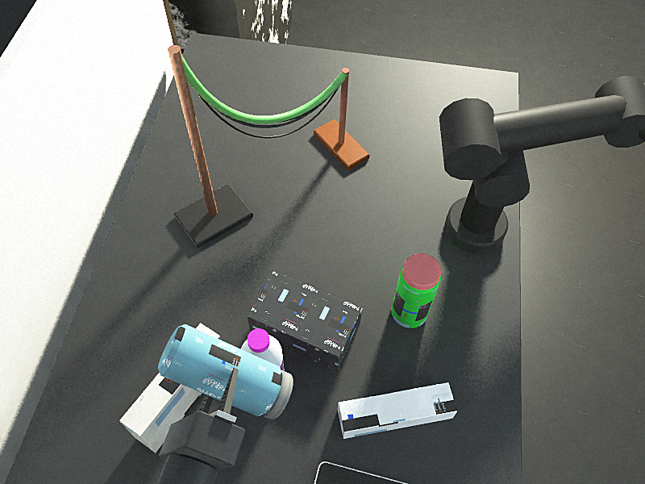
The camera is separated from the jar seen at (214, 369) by 27.8 in.
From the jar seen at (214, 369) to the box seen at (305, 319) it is 11.5 in.
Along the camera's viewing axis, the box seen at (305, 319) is 38.6 in out.
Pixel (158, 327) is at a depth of 40.7 in.
